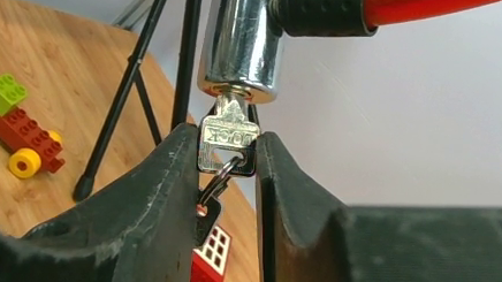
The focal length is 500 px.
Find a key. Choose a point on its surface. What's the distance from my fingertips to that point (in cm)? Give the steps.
Where the fingertips would meet: at (226, 136), depth: about 14.9 cm
Key: at (228, 131), depth: about 13.6 cm
Ahead = object depth - fingertip depth = 13.6 - 14.9 = -1.3 cm
Right of the fingertips: about 0.1 cm
Down from the fingertips: about -0.3 cm
Total distance = sqrt(ahead^2 + right^2 + down^2) = sqrt((-1.3)^2 + 0.1^2 + (-0.3)^2) = 1.3 cm
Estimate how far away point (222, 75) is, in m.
0.136
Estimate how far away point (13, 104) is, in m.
0.476
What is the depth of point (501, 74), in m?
0.711
